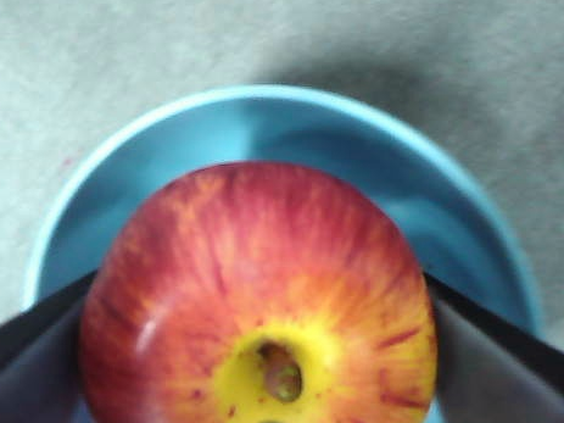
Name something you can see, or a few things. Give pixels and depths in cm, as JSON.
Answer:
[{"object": "blue bowl", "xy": [291, 124], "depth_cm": 14.4}, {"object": "apple", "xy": [261, 312], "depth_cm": 9.0}]

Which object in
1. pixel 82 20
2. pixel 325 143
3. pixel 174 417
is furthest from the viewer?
pixel 82 20

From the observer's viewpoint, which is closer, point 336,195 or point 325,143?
point 336,195

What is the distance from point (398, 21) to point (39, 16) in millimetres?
119

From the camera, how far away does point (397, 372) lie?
97mm

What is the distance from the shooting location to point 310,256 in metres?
0.092

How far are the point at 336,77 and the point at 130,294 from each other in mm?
104

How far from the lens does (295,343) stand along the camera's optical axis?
0.092 m

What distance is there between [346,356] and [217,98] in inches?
2.56

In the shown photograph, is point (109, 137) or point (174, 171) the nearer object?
point (174, 171)

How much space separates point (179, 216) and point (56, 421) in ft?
0.149

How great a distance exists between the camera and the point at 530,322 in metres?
0.122

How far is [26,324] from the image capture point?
3.85 inches

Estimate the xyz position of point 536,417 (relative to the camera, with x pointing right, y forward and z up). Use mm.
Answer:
(38, 87, -31)

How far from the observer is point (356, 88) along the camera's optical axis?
0.169 metres

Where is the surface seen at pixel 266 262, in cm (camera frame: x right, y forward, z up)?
(-0.3, 9.0, -0.8)

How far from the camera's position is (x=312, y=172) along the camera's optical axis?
0.337 feet

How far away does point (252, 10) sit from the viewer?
0.557ft
